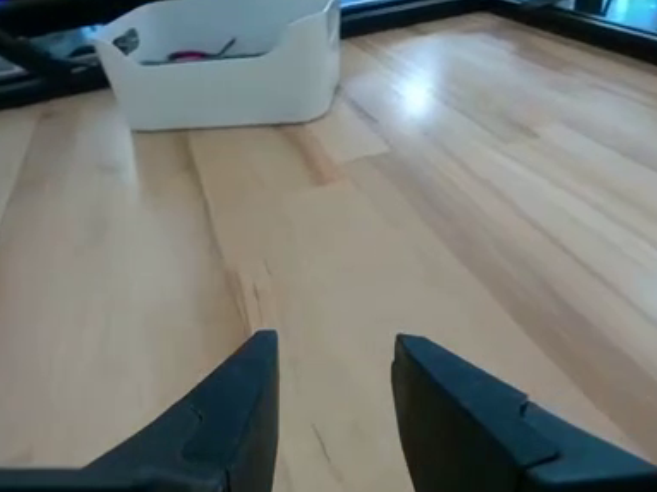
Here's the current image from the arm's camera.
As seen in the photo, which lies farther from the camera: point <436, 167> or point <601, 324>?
point <436, 167>
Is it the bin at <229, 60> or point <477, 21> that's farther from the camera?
point <477, 21>
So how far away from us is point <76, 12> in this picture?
approx. 83.4 centimetres
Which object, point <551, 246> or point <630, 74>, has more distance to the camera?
point <630, 74>
